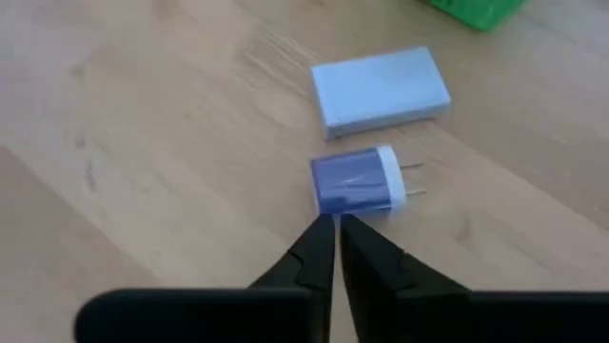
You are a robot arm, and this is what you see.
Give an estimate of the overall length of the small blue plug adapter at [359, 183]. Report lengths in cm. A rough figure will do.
Roughly 3 cm.
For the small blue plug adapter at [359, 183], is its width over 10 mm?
Yes.
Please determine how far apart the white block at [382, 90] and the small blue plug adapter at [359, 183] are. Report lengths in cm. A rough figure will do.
approx 5 cm
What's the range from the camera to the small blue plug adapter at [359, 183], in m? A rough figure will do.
About 0.12 m from the camera.
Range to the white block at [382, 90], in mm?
Around 146 mm.
